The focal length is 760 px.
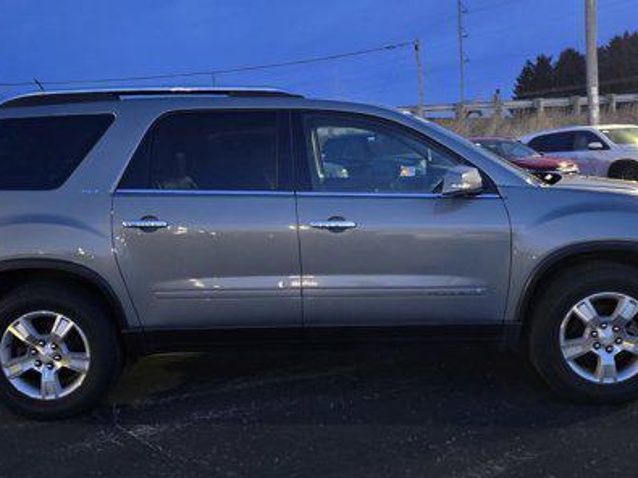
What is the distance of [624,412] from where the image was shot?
166 inches

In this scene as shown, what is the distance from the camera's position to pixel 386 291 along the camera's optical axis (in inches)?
166

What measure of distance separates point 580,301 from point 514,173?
801mm

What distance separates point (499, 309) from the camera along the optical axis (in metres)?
4.25

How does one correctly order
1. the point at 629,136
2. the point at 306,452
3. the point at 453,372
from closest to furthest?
the point at 306,452 → the point at 453,372 → the point at 629,136

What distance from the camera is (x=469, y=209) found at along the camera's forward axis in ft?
13.9

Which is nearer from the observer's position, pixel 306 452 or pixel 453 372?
pixel 306 452

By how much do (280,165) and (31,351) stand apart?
5.84 feet

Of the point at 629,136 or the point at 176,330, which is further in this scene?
the point at 629,136

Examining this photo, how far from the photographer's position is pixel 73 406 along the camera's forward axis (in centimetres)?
434

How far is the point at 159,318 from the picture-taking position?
429 centimetres

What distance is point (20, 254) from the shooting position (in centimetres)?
422

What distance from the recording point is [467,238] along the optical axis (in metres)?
4.19

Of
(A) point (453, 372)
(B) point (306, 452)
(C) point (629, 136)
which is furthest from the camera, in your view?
(C) point (629, 136)

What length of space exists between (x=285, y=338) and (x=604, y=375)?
1.81m

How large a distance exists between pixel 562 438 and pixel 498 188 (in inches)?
54.3

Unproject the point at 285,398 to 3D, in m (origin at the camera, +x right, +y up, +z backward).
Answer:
(-0.21, -0.96, -4.60)

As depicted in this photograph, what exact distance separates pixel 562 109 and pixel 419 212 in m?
35.4

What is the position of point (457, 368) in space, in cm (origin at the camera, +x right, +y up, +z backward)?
(92, -87, -506)

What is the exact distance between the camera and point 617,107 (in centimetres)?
3977

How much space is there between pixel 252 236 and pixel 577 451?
200cm

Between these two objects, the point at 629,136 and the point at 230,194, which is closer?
the point at 230,194

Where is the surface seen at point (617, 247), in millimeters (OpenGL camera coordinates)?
(1652, -49, -4208)
